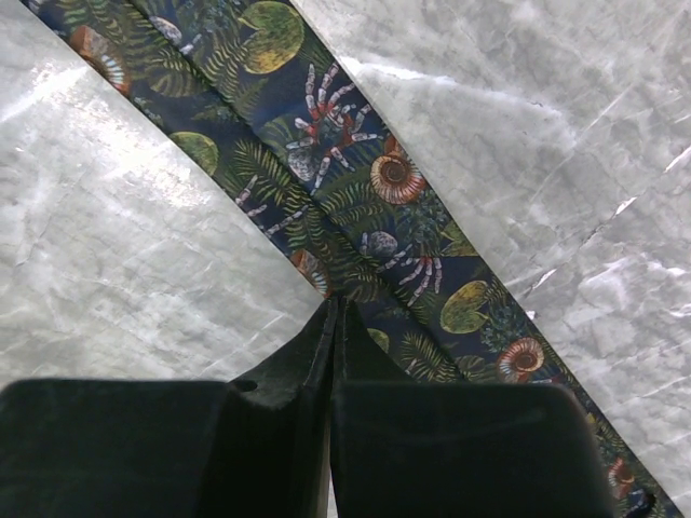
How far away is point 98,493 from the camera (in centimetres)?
2.9

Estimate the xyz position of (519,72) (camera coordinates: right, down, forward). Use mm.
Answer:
(57, -63, 144)

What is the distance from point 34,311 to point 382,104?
0.14 meters

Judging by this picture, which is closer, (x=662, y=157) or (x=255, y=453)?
(x=255, y=453)

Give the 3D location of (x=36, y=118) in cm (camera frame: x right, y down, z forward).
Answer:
(-9.9, -4.3, 13.1)

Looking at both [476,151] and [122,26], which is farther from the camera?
[476,151]

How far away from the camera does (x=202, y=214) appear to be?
14.6 centimetres

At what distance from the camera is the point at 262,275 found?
0.16 meters

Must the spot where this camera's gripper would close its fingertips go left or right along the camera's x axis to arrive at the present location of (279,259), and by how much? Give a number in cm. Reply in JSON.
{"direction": "left", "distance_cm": 2.2}

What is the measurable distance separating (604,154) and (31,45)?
0.19m

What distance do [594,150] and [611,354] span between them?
91 mm

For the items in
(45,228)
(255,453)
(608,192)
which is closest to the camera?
(255,453)

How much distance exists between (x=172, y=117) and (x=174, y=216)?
0.03 metres

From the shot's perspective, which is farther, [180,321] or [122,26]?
[180,321]

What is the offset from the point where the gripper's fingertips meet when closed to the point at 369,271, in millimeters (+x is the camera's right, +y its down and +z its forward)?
(11, -13, 4)

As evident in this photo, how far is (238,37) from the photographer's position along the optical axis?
126 mm

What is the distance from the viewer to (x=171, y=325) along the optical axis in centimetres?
15.8

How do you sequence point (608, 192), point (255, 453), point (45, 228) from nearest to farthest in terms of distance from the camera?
1. point (255, 453)
2. point (45, 228)
3. point (608, 192)

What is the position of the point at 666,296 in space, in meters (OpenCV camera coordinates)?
(0.134, 0.017, 0.180)

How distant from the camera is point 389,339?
16.1cm

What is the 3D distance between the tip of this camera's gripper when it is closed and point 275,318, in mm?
28

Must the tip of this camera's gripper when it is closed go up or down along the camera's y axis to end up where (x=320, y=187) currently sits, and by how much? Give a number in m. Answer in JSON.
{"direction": "up", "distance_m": 0.042}

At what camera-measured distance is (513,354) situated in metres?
0.17

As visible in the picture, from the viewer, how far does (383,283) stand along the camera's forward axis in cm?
15.5

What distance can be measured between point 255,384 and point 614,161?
0.506 feet

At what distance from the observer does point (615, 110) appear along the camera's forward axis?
152mm

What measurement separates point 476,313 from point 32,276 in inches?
6.32
